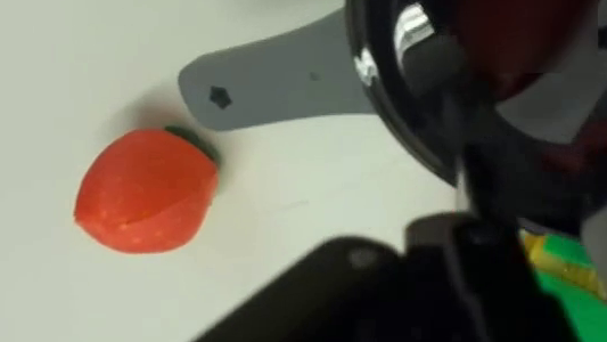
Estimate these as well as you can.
Operator: The long grey handle at x=277, y=80 closer than 4 inches to the lens? (Y/N)
Robot: N
Operator: The spot at x=405, y=211 closer than 22 inches to the lens? (Y/N)
Robot: Y
Operator: The flat grey grip at x=605, y=29 closer than 3 inches to the lens? (Y/N)
Robot: N
Operator: The spot at x=85, y=244 closer than 30 inches to the lens? (Y/N)
Robot: Y
Operator: The spot at x=31, y=45 closer than 22 inches to the lens? (Y/N)
Robot: Y
